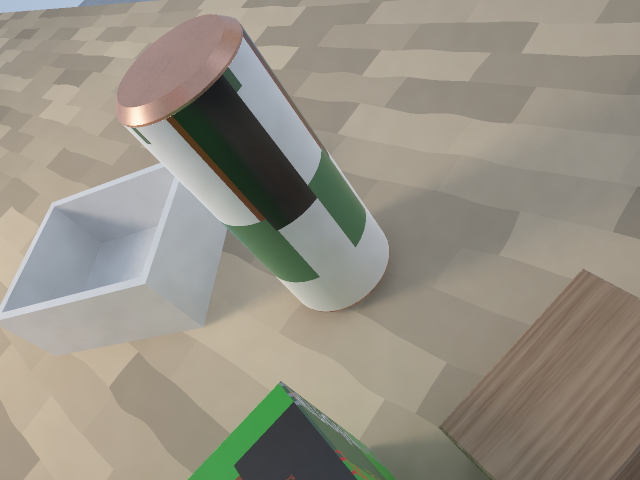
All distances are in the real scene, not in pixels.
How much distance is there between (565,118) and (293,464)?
0.678 feet

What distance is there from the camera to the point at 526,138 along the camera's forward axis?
0.889ft

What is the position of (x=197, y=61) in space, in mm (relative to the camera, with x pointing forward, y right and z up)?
(176, -39, 56)

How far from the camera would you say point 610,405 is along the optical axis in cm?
15.5

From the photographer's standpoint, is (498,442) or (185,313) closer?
(498,442)

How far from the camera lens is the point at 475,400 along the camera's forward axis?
6.83 inches

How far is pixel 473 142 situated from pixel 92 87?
1.560 ft

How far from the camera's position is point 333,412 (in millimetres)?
235

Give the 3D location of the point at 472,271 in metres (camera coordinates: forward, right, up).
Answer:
(0.242, 0.066, -0.014)

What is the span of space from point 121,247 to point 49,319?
8.4cm

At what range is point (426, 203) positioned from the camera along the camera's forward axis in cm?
27.8

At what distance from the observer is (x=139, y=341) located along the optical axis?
323 mm

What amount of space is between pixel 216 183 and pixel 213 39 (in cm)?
4.8

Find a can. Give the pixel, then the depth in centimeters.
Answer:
(253, 160), 19.2 centimeters

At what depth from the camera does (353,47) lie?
0.397 meters

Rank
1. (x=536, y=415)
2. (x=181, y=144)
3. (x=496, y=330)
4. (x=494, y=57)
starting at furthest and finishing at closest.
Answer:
1. (x=494, y=57)
2. (x=496, y=330)
3. (x=181, y=144)
4. (x=536, y=415)

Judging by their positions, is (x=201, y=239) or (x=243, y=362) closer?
(x=243, y=362)

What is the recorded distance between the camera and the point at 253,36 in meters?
0.488
